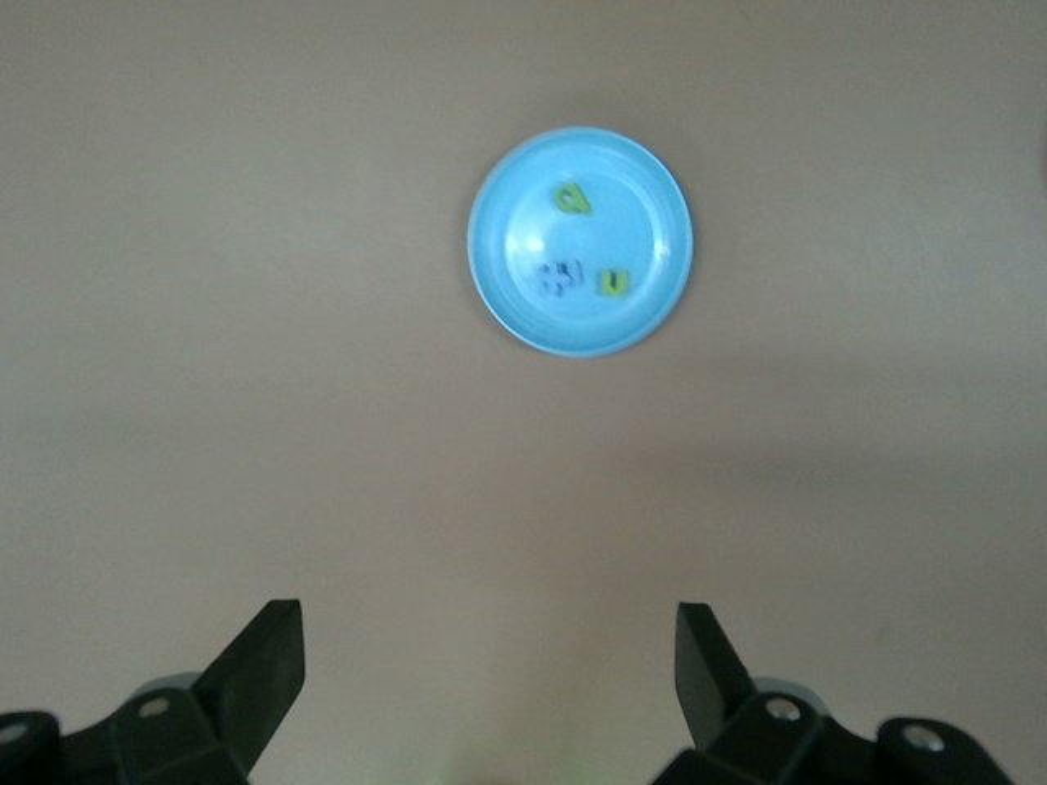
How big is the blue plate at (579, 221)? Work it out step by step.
Physical span ~ 20.1 cm
Opposite edges: (580, 128), (580, 355)
Span in pixels = 355 - 128 = 227 px
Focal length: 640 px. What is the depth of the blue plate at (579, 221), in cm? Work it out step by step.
Depth = focal length * physical span / span in pixels = 640 * 20.1 / 227 = 56.7 cm
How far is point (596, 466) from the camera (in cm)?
62.8
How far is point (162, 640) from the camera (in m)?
0.69
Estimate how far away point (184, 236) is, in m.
0.62
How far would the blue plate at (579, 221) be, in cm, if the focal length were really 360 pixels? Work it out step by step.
Depth = focal length * physical span / span in pixels = 360 * 20.1 / 227 = 31.9 cm
